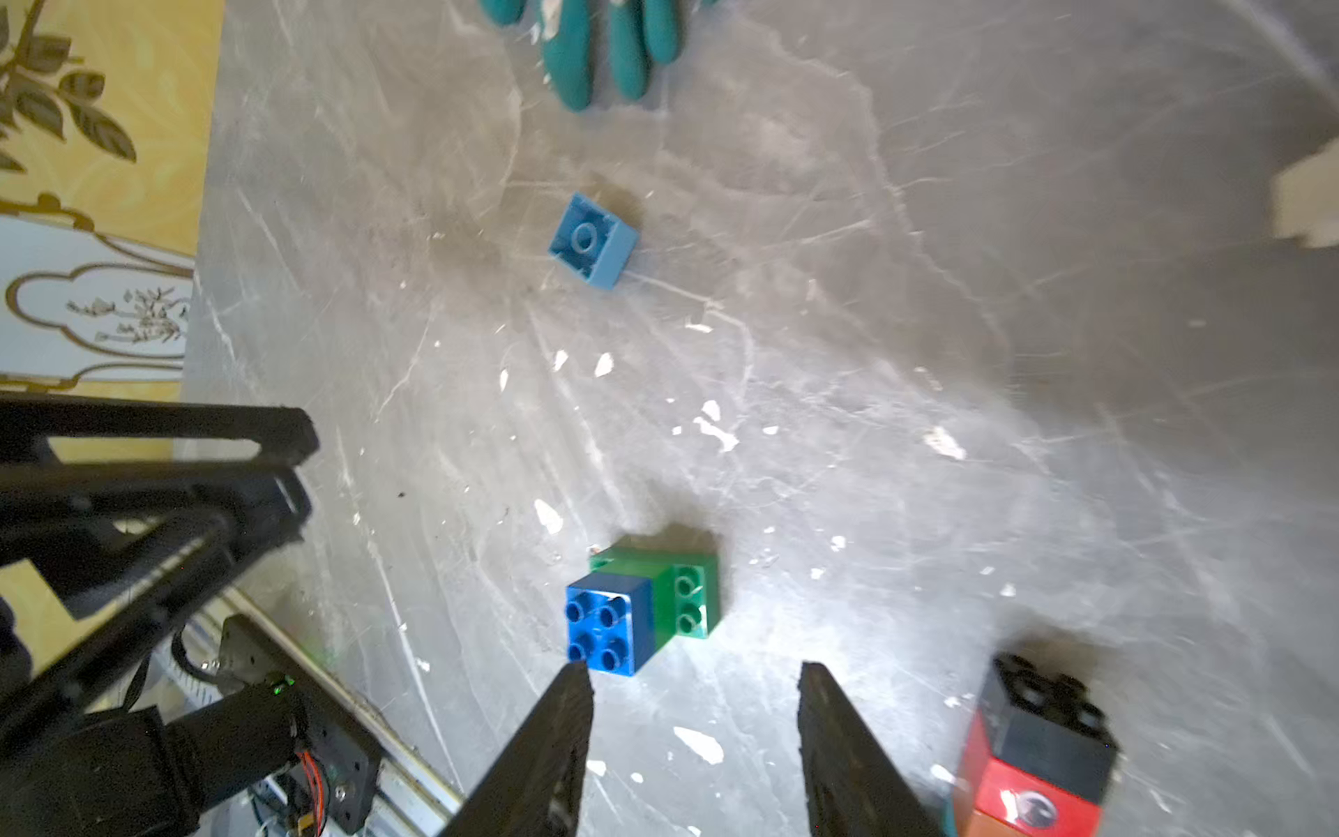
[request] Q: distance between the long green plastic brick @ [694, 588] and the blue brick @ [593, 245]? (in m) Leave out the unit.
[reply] 0.159
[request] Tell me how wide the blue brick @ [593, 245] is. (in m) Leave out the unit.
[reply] 0.038
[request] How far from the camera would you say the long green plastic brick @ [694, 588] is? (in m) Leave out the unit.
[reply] 0.215
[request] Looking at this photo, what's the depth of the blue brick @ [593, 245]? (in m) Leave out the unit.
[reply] 0.229
